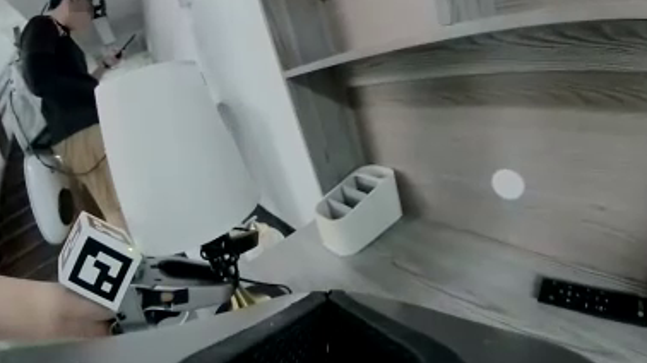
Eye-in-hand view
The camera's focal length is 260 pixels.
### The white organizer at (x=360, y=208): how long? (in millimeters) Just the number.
184

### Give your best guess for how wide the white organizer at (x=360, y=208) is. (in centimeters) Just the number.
13.1

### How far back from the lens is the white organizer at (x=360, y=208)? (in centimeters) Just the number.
46.3

